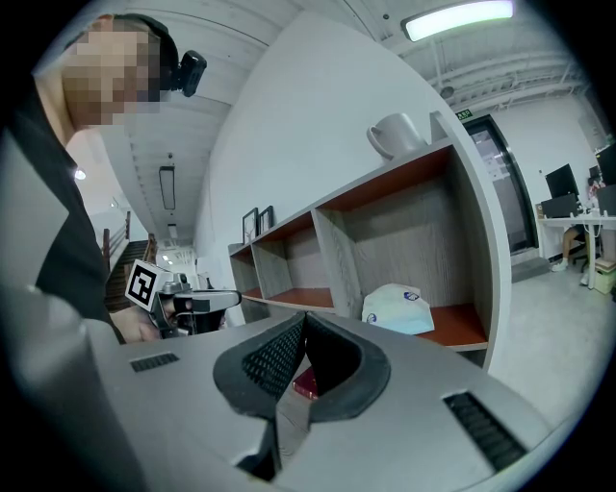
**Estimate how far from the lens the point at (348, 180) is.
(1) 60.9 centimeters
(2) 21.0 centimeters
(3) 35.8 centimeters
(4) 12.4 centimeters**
(3)

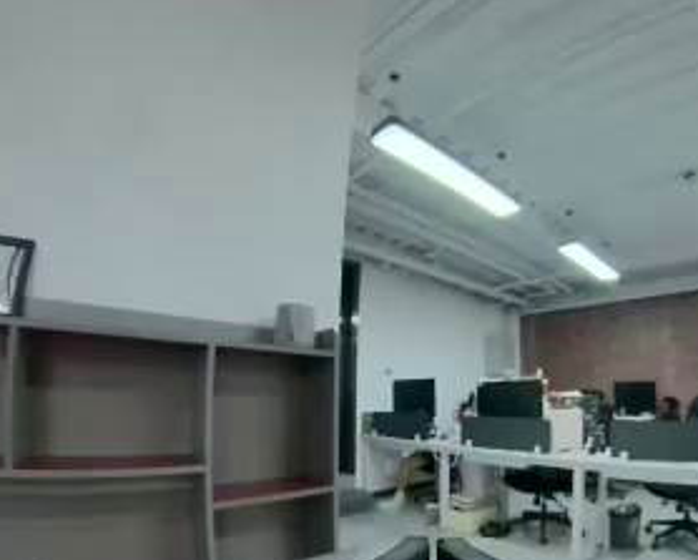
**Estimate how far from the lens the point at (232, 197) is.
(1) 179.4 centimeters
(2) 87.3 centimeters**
(2)

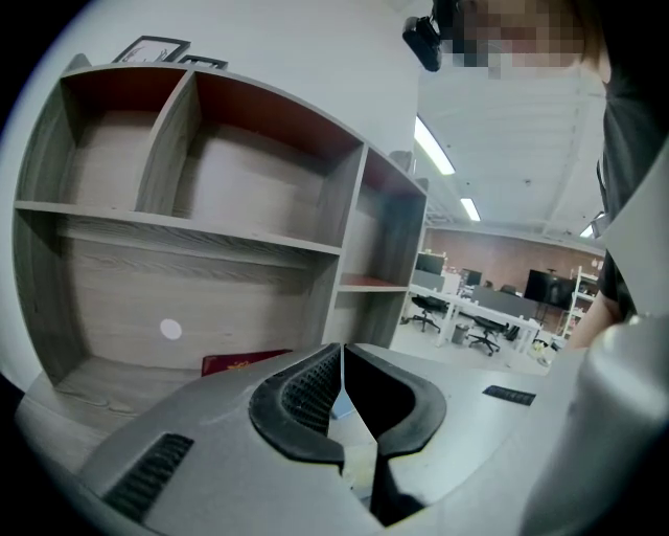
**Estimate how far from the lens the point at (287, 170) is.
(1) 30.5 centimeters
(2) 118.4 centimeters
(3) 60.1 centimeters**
(1)

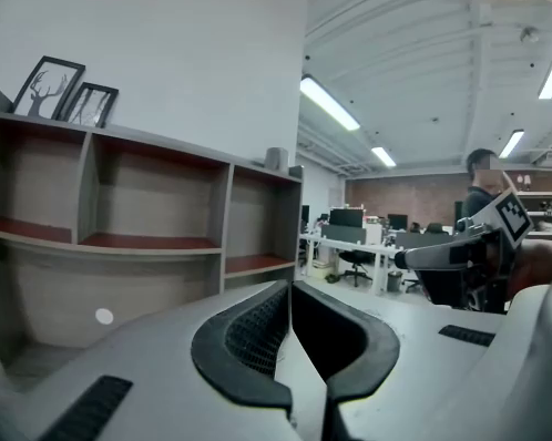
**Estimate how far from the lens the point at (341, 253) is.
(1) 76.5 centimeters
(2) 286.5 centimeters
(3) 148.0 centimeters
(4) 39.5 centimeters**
(2)

